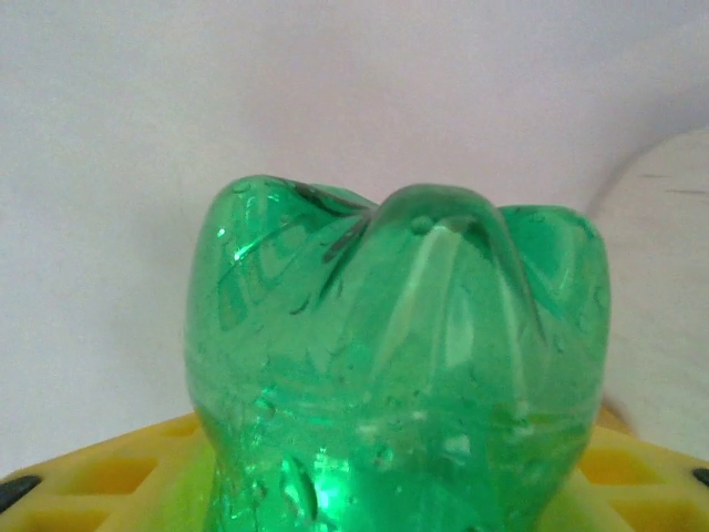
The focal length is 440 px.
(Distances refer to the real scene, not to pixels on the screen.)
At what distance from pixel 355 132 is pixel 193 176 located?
0.065 metres

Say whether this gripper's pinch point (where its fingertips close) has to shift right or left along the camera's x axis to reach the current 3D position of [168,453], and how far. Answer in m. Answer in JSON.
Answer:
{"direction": "left", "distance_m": 0.032}

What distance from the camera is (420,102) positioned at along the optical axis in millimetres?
185

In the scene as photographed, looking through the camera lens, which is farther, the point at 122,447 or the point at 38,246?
the point at 38,246

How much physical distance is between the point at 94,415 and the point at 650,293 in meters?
0.215

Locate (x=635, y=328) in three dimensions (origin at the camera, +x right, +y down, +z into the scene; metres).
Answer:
(0.116, 0.026, 0.178)

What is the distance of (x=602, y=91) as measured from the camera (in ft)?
0.722

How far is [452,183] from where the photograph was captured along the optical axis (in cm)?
19.4

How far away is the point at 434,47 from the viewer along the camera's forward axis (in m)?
0.185

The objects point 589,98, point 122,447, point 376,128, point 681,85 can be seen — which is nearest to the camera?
point 122,447

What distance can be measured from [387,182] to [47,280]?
0.128 metres

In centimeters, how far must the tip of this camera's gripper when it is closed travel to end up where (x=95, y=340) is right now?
10.7

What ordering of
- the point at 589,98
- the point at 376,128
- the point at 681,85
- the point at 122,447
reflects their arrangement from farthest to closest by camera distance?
the point at 681,85 > the point at 589,98 > the point at 376,128 > the point at 122,447

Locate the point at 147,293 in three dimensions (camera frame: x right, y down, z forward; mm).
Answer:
(-74, 10, 154)

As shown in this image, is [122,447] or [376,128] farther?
[376,128]

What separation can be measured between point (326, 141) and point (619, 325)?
5.74 inches

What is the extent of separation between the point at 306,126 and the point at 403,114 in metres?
0.043

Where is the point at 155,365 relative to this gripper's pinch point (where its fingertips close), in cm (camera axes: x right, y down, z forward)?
(-7.4, 0.1, 6.3)

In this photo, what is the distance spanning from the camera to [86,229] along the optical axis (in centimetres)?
14.6

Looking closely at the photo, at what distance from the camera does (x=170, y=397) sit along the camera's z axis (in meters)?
0.159

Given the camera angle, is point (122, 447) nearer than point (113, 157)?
Yes

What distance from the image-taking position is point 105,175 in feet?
0.480

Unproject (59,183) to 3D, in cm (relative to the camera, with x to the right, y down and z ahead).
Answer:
(-9.7, -2.7, 14.2)

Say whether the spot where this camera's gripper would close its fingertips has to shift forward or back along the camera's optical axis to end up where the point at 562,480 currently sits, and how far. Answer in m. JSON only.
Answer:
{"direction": "back", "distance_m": 0.032}

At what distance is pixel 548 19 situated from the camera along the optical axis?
0.205 metres

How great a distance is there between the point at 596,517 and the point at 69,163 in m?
0.166

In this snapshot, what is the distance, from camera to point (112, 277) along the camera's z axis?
0.491ft
